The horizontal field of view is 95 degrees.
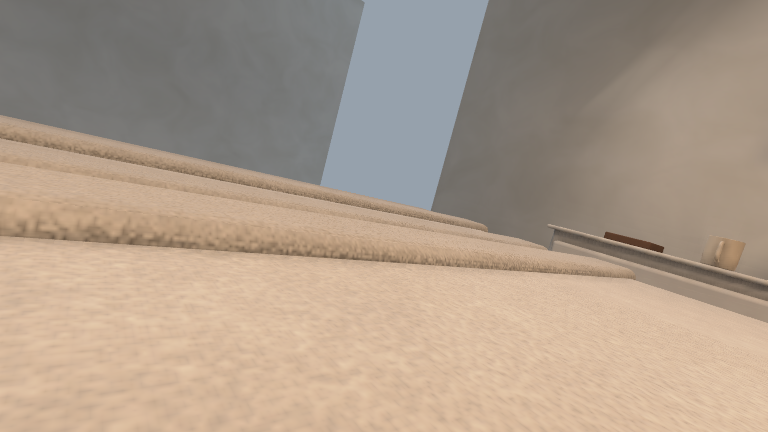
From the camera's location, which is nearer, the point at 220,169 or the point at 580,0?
the point at 220,169

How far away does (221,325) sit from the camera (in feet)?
0.468

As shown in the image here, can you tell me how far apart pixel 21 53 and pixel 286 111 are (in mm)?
1997

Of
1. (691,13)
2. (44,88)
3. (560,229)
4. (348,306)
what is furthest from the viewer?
(44,88)

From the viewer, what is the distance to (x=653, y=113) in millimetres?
1719

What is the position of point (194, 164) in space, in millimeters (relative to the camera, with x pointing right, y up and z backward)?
(-333, 91, -623)

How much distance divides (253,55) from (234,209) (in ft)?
12.231

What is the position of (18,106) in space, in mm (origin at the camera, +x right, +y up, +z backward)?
(-2660, 797, -2580)

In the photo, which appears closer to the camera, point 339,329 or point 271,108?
point 339,329

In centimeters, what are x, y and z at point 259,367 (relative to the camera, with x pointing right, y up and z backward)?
(-4.3, -5.2, -12.2)

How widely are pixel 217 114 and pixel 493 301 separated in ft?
12.073

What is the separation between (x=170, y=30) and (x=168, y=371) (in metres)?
3.771

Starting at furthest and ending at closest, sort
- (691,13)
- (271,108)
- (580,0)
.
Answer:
1. (271,108)
2. (580,0)
3. (691,13)

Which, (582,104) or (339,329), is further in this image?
(582,104)

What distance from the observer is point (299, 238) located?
280 mm

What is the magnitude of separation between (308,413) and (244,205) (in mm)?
247

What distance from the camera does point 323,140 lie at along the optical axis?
4145 millimetres

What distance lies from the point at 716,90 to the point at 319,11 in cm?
347.9

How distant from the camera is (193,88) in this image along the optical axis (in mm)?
3224

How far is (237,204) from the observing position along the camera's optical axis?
0.315 m

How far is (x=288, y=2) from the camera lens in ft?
11.654

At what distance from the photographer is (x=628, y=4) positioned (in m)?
1.868

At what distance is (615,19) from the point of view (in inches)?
75.04
